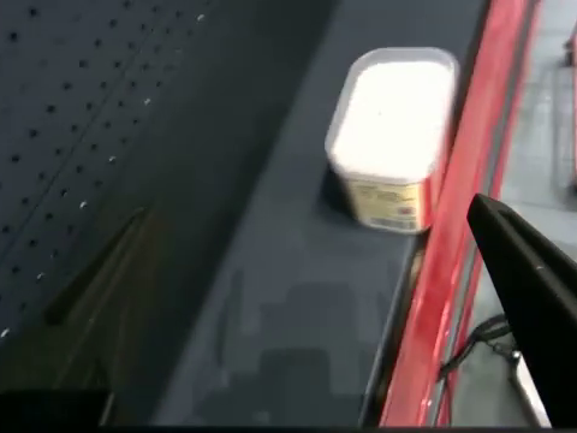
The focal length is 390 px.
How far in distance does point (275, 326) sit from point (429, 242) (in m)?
0.12

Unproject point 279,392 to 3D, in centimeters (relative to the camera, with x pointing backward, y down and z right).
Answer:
(-25.3, 11.4, -0.6)

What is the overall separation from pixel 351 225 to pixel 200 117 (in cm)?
21.4

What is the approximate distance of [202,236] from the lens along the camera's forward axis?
0.34 metres

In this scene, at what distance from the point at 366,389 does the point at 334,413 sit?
0.078ft

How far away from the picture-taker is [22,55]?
1.074 feet

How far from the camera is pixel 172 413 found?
0.902ft

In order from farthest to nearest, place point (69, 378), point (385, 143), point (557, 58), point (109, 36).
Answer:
point (557, 58) > point (109, 36) > point (385, 143) > point (69, 378)

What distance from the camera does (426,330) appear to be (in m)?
0.25

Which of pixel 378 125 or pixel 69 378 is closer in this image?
pixel 69 378

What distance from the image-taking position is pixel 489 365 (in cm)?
97.3

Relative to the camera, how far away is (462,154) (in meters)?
0.30

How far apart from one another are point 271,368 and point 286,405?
0.03 meters

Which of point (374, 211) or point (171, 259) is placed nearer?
point (374, 211)

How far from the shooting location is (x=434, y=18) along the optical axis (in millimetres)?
359

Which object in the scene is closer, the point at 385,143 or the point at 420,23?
the point at 385,143

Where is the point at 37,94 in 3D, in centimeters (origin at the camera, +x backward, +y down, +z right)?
(-34.1, -10.5, -21.5)

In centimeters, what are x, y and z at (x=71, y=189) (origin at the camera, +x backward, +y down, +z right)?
(-37.5, -2.5, -20.5)

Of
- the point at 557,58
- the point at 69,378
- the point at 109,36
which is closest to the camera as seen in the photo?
the point at 69,378

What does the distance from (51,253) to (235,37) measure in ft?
0.99

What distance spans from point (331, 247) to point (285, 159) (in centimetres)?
9.9

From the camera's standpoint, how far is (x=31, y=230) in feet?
1.15

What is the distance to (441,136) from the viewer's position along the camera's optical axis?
21.3 cm
